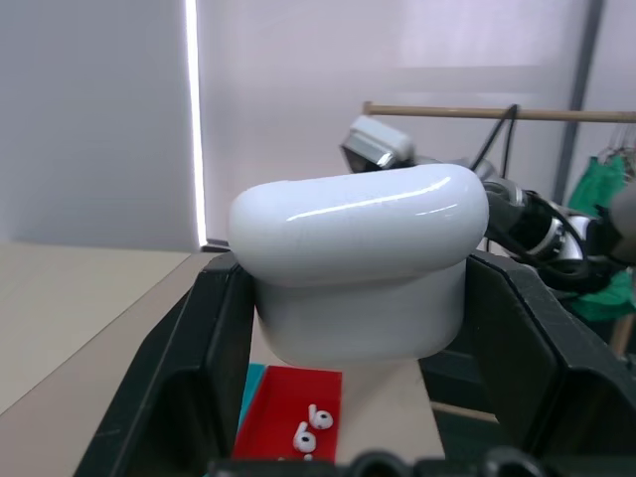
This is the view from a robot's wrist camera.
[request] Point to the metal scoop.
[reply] This photo doesn't show any metal scoop.
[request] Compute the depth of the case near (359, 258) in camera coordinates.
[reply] Depth: 7.7 cm.
